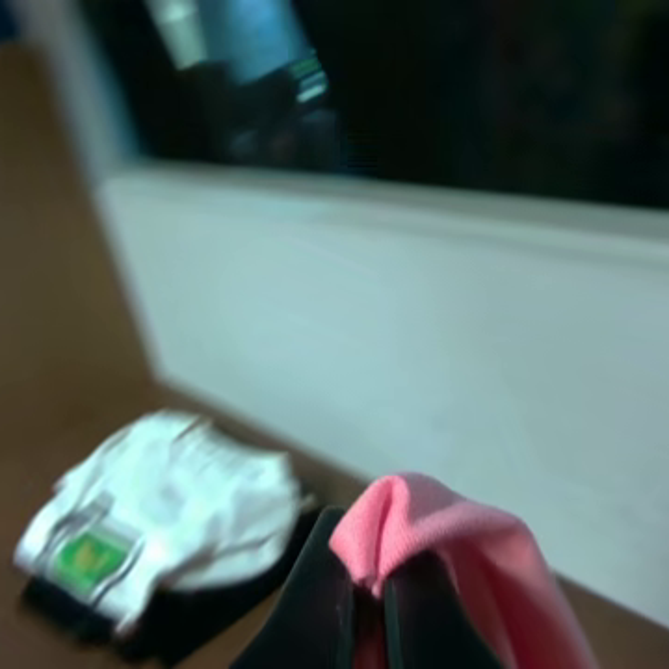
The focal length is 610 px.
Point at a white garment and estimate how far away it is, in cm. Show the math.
Location: (197, 491)
Endpoints: (108, 615), (220, 435)
Span in pixels = √((220 - 108)² + (615 - 435)²) = 212 px
Actual span ≈ 23.9 cm
Depth = focal length × actual span / span in pixels = 610 × 23.9 / 212 = 68.8 cm
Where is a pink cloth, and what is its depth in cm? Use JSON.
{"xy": [407, 519], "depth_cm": 8.7}
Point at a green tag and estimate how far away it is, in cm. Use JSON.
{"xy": [90, 558], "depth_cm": 61.3}
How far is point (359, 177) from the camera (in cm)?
63.1
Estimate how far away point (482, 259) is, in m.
0.515
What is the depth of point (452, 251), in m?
0.534
